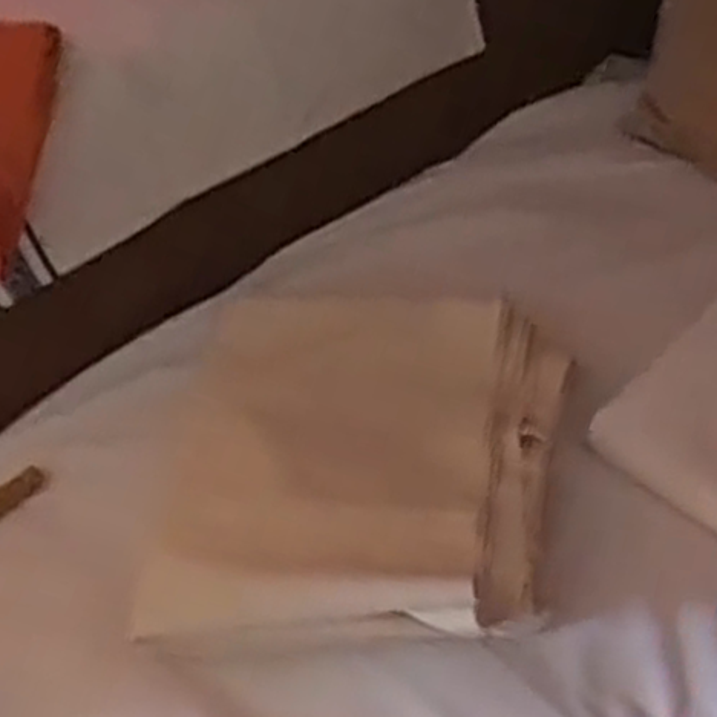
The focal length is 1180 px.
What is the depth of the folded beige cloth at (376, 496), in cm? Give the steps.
Opposite edges: (166, 481), (547, 481)
Physical size ≈ 26.4 cm
Size in the image = 547 − 166 = 381 px
Distance from the camera = focal length × physical size ÷ size in the image = 1180 × 26.4 ÷ 381 = 81.8 cm
